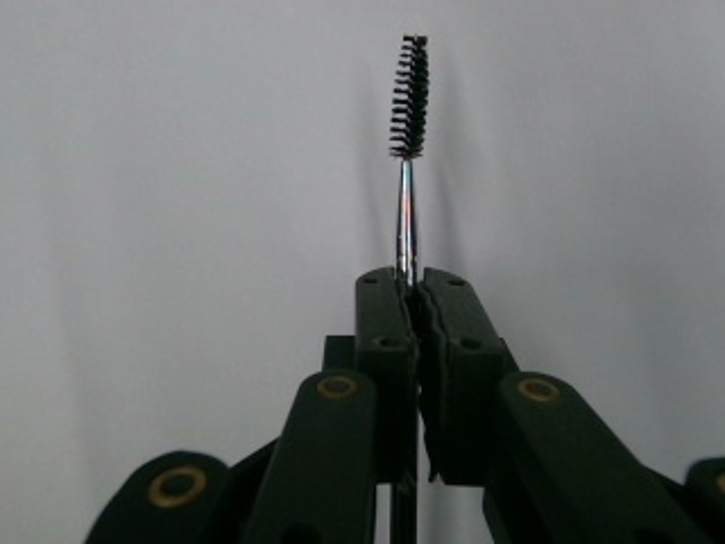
The camera is separated from the surface at column 667, row 168 by 13.0 cm.
Of the two, the surface at column 350, row 105 and the surface at column 524, row 393, the farther is the surface at column 350, row 105.
The surface at column 456, row 225 lies at roughly 13.2 cm from the camera.
The distance from the surface at column 186, row 311 to the surface at column 456, row 225 is 7.7 cm.
The photo places the surface at column 186, row 311 at a depth of 13.4 cm.
